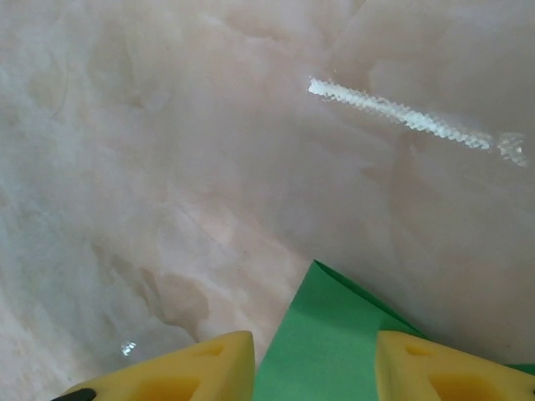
Q: Tell me how far the end effector's fingertips are from the green sheet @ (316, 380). (in inches)
A: approximately 1.2 in
